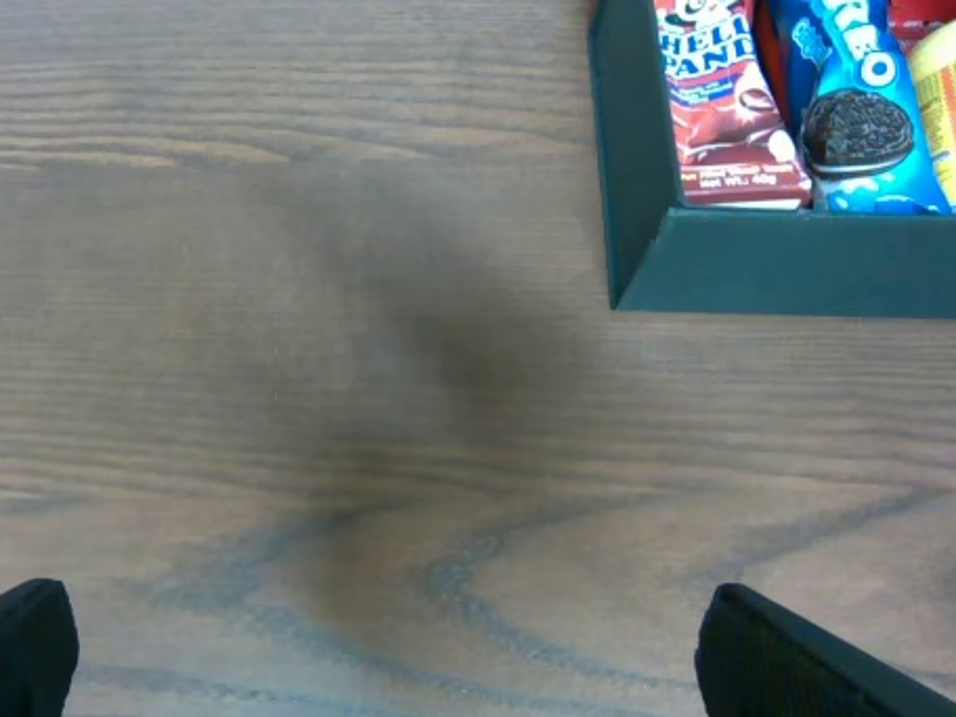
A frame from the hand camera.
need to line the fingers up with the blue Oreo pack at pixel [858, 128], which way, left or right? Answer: Right
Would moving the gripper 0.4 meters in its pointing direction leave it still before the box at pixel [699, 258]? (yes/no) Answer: No
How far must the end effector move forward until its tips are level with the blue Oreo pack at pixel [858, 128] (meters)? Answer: 0.211 meters
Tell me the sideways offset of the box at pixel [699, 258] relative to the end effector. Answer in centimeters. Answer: Right by 13.2 centimeters
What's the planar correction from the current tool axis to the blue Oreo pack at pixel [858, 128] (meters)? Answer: Right by 0.188 meters, up by 0.044 meters
